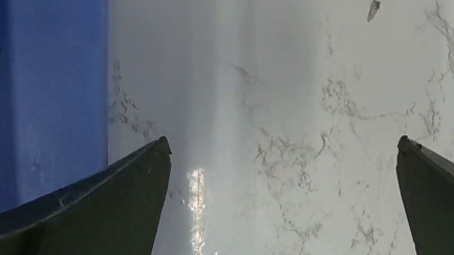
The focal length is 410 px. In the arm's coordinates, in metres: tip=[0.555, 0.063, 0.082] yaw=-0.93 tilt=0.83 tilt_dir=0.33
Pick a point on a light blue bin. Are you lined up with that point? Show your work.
Light blue bin: at (29, 1)
Going straight down, the gripper lands at: (241, 122)
Gap right in the picture ~ -0.091 m
Gap up in the picture ~ 0.058 m
Picture right, in the arm's axes = (cos(yaw), sin(yaw)) = (cos(-0.93), sin(-0.93)) = (0.598, -0.802)
Picture up, in the arm's axes = (-sin(yaw), cos(yaw)) = (0.802, 0.598)
Move = gap right * picture right + gap up * picture up = -0.091 * (0.598, -0.802) + 0.058 * (0.802, 0.598) = (-0.008, 0.108) m
New position = tip + move = (0.555, 0.063) + (-0.008, 0.108) = (0.547, 0.171) m
Distance to move = sqrt((-0.008)**2 + 0.108**2) = 0.108 m
Lined up (within 0.02 m)? 0.108 >= 0.02, so no
